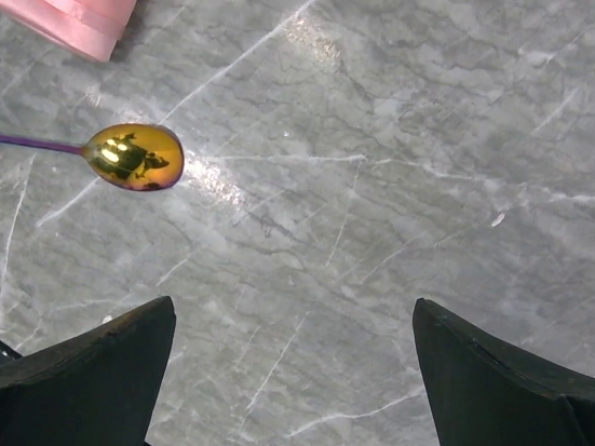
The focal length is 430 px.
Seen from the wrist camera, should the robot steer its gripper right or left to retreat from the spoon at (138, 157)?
right
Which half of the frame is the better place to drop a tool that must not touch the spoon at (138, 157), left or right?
right
